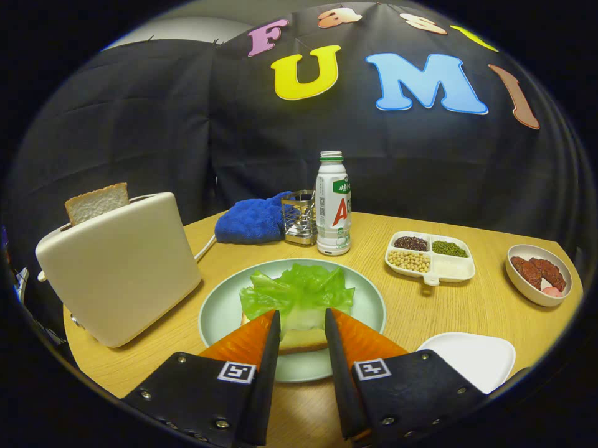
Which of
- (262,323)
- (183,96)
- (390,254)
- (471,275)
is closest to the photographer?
(262,323)

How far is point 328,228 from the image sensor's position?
1.158 feet

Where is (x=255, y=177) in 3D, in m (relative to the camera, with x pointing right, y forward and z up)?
(-0.195, 0.873, 0.237)

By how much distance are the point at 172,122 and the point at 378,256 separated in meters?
1.11

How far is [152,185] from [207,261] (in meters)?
0.72

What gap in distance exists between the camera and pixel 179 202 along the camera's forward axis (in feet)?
3.02

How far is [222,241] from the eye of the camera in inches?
18.06

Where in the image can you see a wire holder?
[301,217]

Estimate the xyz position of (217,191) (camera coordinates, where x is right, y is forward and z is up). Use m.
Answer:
(-0.459, 1.071, 0.210)

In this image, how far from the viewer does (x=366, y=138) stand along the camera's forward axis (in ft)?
1.82

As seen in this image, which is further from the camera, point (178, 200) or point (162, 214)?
point (178, 200)

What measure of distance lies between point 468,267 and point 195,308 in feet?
1.42

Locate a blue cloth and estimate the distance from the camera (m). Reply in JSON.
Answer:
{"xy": [251, 220], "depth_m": 0.437}

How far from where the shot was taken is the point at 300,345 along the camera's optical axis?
0.14m

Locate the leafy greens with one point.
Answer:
[297, 291]

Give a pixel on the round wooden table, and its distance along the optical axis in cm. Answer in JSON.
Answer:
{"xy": [459, 311], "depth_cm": 17.4}

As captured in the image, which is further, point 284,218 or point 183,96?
point 183,96

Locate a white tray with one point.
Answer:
(474, 358)

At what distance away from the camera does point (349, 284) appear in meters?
0.24

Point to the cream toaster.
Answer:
[123,268]

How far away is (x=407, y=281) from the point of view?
10.30 inches

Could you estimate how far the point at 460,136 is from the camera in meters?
0.38

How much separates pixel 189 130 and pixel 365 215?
98.2cm
